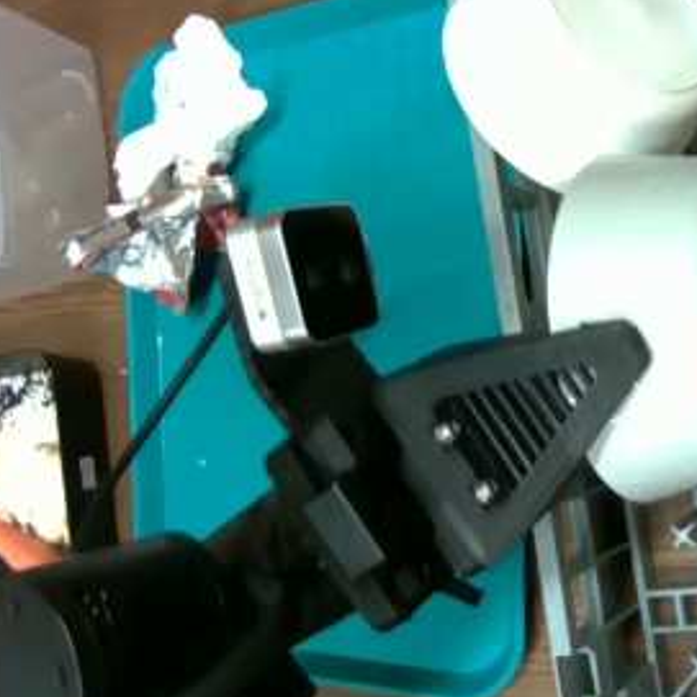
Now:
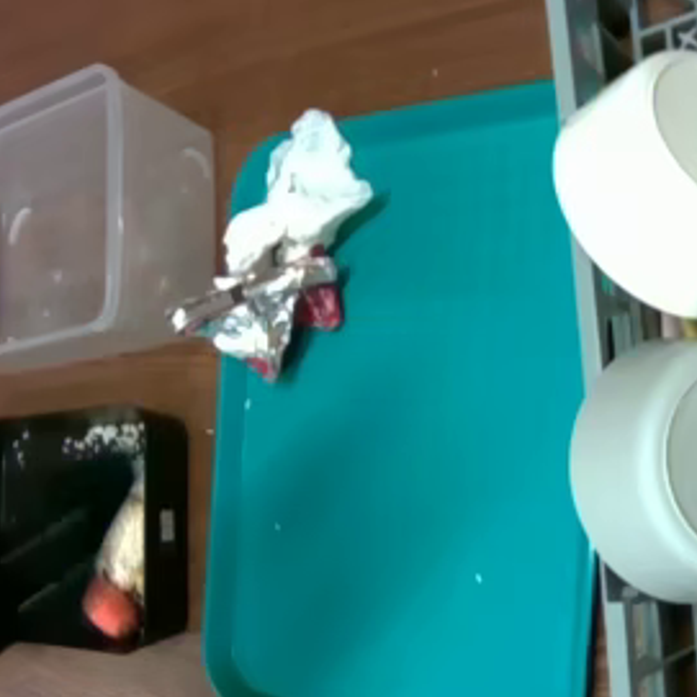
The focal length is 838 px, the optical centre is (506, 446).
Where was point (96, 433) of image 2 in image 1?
[4, 384]
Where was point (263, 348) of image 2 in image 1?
[168, 278]
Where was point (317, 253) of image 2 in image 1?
[215, 171]
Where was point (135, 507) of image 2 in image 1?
[51, 458]
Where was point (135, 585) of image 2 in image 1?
[61, 537]
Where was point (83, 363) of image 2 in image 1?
out of view
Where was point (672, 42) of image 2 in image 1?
out of view
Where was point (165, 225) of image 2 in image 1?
[49, 152]
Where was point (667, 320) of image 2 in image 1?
hidden
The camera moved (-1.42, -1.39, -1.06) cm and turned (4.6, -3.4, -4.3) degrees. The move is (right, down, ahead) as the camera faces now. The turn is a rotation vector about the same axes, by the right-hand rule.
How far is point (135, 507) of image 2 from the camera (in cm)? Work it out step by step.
Same point in image 1: (51, 458)
Lens distortion: small
Without the rotation = (51, 458) rotated by (-4.6, 3.4, 4.3) degrees = (110, 493)
Shift in x = 110 − 135 = -25 px
Pixels from centre = 110 − 506 = -396 px
Depth = (focal length × move right − pixels from centre × move ahead) / shift = (838 × (-1.42) − (-396) × (-1.06)) / (-25) = (-1189.96 − 419.76) / (-25) = -1609.72 / (-25) = 64.4 cm
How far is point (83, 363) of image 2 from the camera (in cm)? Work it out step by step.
Same point in image 1: out of view, so can't triangulate
Estimated depth ≈ 71.7 cm
